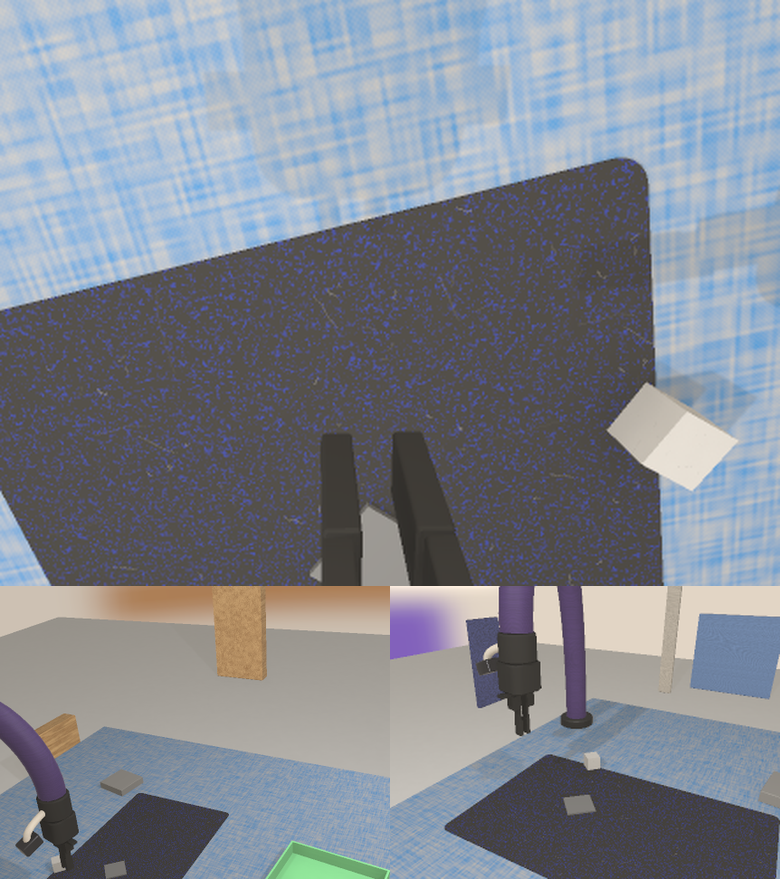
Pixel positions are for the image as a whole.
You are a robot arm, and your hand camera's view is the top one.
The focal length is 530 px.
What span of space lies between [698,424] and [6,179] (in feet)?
0.921

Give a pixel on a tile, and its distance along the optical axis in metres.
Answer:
(379, 563), 0.246 metres

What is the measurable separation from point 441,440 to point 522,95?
5.61 inches

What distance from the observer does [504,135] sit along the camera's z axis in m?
0.207

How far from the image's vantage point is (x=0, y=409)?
20.5 cm

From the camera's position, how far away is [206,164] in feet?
0.638

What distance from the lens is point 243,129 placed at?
19.3 centimetres

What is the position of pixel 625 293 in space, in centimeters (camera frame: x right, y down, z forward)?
(9.4, 0.1, 22.9)

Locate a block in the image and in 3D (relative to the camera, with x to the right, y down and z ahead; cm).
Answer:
[672, 436], at (10.9, 5.7, 21.8)

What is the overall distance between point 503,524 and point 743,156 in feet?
0.598

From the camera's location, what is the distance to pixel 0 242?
0.190m

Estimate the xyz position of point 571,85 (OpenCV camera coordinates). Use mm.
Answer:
(64, -74, 206)

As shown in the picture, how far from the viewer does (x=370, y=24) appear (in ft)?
0.626

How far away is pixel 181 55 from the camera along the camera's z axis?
0.184 metres

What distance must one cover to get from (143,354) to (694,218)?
0.228m

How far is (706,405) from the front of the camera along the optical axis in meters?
0.250
